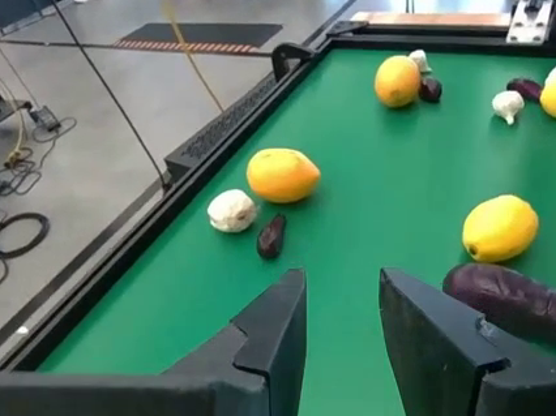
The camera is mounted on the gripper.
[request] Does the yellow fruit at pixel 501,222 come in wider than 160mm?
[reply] No
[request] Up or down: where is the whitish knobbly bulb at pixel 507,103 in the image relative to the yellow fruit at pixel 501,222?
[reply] Up
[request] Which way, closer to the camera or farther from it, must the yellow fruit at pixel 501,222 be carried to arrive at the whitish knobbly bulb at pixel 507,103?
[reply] Farther
